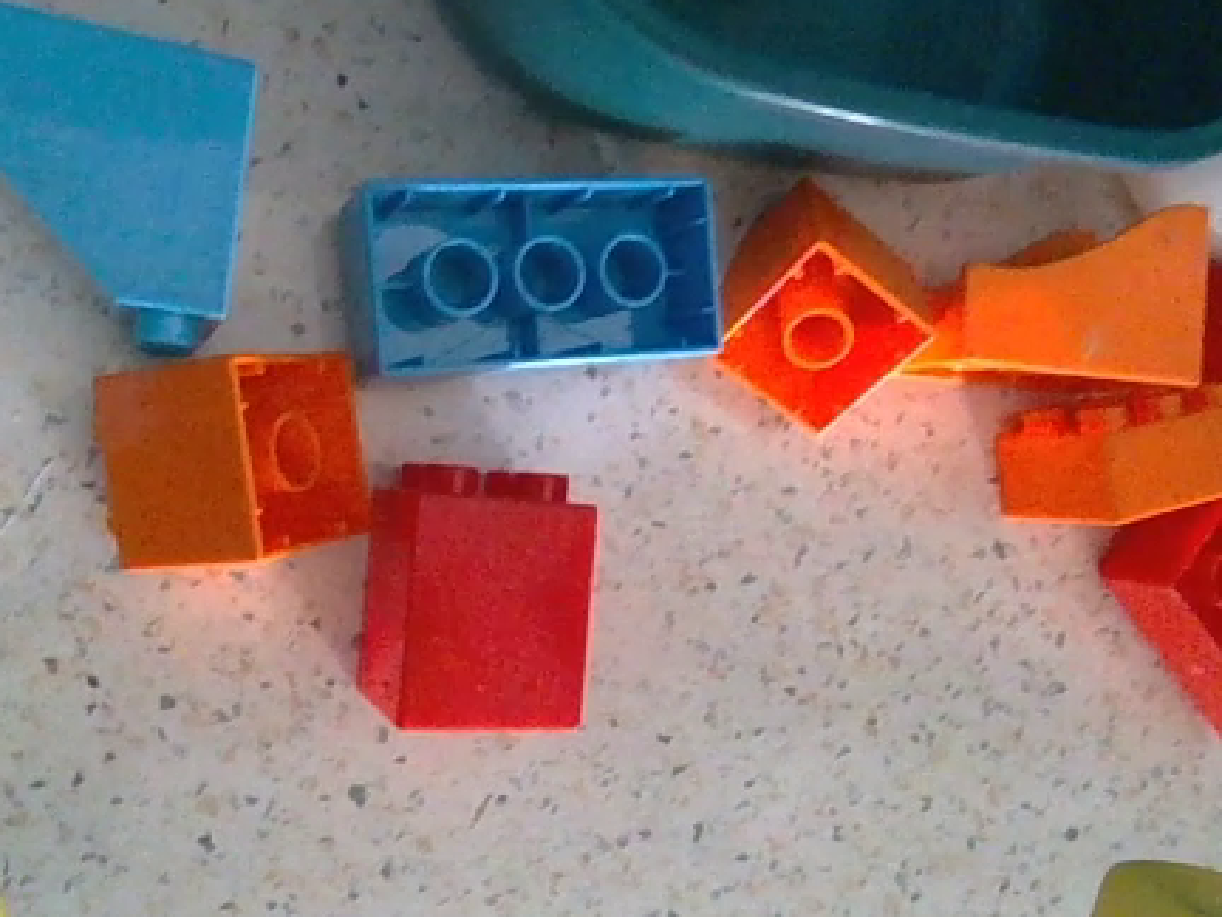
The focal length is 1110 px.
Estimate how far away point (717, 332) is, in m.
0.199
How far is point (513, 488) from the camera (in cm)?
18.8
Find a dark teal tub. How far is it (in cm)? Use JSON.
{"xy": [810, 75], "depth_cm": 15.5}
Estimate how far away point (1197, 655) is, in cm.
25.4
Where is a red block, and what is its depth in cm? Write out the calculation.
Location: (479, 592)
Edges: (469, 731), (488, 472)
Apparent span = √((488 - 469)² + (731 - 472)²) = 260 px
True span ≈ 4.5 cm
Distance = focal length · true span / apparent span = 1110 · 4.5 / 260 = 19.2 cm
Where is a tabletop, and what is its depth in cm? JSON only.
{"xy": [810, 825], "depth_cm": 24.0}
